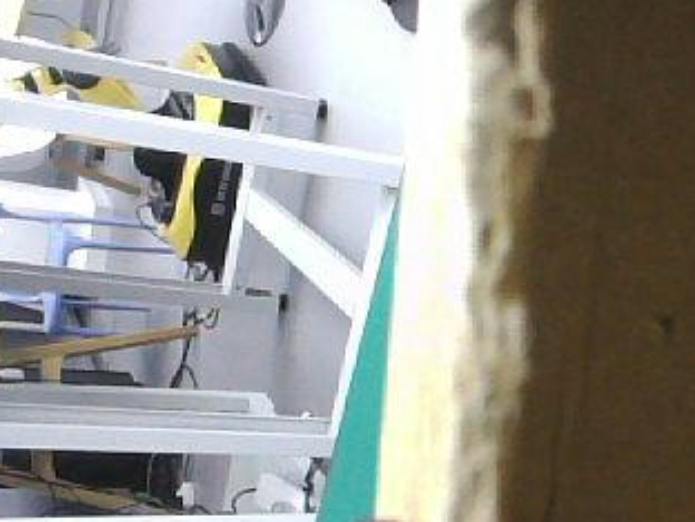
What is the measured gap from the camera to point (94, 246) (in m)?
3.630

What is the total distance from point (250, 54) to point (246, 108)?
0.400 meters

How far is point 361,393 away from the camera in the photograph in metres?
0.608

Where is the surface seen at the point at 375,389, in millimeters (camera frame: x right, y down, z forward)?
(15, 70, 594)

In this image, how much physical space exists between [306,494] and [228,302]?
2.596 feet

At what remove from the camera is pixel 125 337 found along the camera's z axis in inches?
127.51

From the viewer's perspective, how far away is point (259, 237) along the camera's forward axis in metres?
2.977

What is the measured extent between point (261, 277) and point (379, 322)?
2393 millimetres

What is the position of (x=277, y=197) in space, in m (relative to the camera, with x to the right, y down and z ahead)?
(-0.180, -0.164, 2.873)

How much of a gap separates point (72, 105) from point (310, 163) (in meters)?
0.444

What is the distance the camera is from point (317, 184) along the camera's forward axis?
2.657m

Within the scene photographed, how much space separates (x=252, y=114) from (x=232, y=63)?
0.452 m

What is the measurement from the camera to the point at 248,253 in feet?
9.966

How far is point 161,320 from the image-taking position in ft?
11.314

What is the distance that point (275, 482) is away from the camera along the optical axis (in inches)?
95.93

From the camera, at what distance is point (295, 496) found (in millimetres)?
2340

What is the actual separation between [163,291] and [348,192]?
736 millimetres

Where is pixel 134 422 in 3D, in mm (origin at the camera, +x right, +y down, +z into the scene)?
(-384, 294, 2024)
